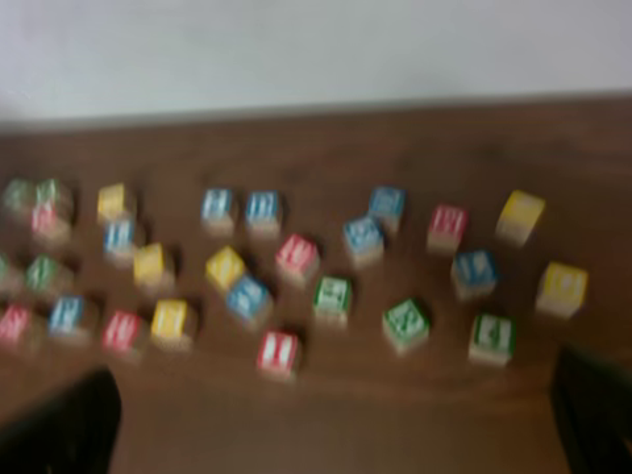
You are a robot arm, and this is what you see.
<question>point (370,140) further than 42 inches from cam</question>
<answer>no</answer>
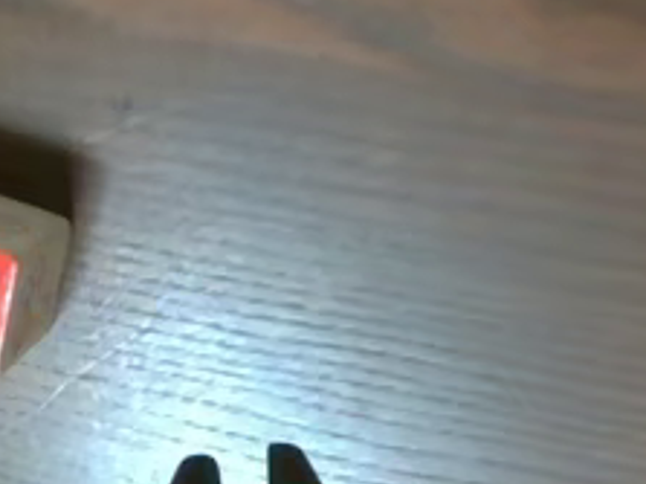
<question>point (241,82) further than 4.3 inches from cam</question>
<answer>yes</answer>
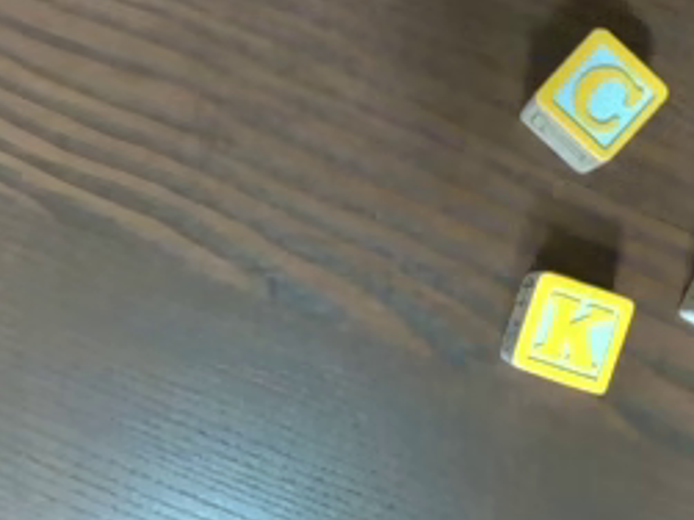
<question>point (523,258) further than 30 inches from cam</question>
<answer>no</answer>
